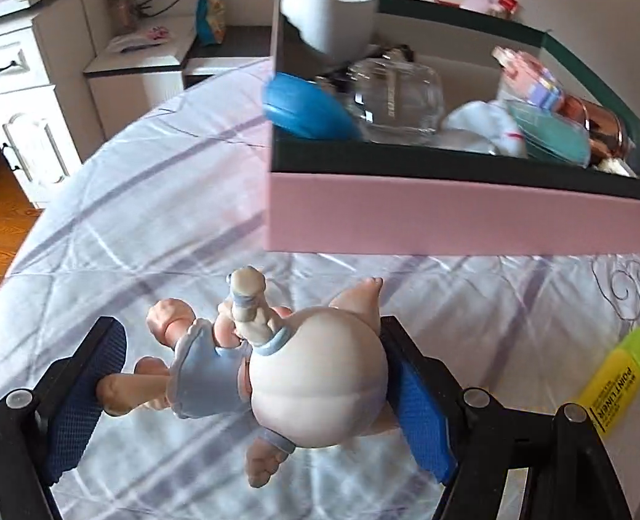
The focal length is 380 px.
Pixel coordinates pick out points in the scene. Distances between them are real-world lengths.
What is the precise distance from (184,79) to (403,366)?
40.13 inches

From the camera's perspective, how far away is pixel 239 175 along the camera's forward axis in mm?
192

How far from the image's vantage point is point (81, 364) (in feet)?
0.25

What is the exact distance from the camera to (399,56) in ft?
0.67

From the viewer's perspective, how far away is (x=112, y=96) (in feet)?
2.92

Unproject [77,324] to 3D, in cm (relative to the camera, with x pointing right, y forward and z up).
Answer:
(-9.6, 12.9, -2.9)

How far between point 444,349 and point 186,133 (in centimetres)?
18.4

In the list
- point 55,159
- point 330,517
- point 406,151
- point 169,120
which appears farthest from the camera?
point 55,159

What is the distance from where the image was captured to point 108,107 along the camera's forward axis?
3.024 ft

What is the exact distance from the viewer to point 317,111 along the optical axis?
0.12 m

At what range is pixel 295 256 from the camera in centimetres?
16.8

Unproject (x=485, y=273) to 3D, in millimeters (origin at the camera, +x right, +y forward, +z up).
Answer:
(82, 175, -8)

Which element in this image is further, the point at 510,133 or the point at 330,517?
the point at 510,133

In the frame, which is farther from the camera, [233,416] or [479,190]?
[479,190]

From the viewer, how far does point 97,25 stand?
0.82 meters

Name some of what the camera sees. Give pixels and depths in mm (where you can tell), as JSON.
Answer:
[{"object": "doll figurine", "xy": [277, 368], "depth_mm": 82}, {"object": "yellow highlighter", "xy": [619, 384]}, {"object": "striped bedsheet", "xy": [142, 208], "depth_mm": 170}, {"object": "white cup", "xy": [330, 15], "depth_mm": 180}, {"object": "pink box", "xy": [437, 215], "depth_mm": 156}]

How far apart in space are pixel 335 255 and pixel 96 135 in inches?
43.22

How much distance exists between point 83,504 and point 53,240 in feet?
0.41
